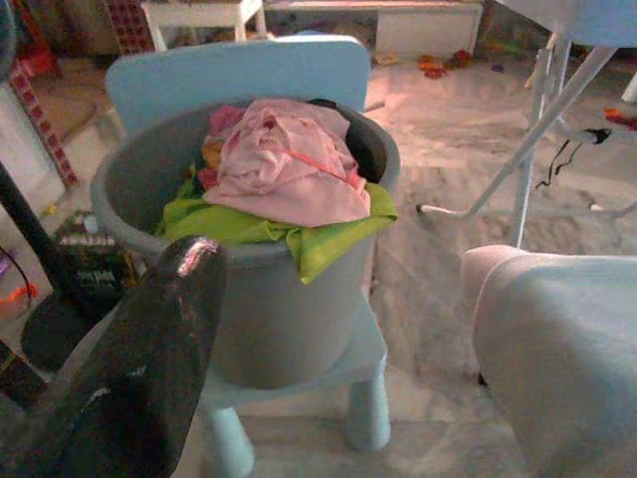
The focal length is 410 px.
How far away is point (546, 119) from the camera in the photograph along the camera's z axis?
707 millimetres

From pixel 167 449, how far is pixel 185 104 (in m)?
0.563

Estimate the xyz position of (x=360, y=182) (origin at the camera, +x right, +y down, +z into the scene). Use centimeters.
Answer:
(3.9, -5.3, 38.7)

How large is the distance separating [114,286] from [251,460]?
53.7 cm

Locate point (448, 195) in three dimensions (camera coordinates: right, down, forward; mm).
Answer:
(423, -140, 1332)

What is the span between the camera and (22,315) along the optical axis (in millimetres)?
995

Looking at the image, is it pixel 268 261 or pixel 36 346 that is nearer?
pixel 268 261

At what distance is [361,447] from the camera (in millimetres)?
756

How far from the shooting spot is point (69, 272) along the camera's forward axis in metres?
0.931

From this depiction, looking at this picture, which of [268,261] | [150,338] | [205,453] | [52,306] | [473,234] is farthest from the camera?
[473,234]

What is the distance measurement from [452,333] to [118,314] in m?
0.968

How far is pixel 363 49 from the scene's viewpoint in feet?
1.867

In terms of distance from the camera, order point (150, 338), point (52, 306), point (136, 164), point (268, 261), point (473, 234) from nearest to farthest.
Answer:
point (150, 338), point (268, 261), point (136, 164), point (52, 306), point (473, 234)

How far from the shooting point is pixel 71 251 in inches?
37.37

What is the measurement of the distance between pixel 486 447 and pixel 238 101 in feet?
2.480

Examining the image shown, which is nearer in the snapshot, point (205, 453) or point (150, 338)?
point (150, 338)

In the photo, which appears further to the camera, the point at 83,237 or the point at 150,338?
the point at 83,237

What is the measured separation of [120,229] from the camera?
32.9 cm

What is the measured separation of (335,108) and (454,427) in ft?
2.141

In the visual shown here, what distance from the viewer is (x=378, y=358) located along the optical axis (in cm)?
58.3

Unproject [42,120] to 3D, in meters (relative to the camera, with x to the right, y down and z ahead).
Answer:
(-0.889, -0.375, 1.289)

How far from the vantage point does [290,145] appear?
1.244ft

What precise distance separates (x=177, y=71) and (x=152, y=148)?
0.394 feet
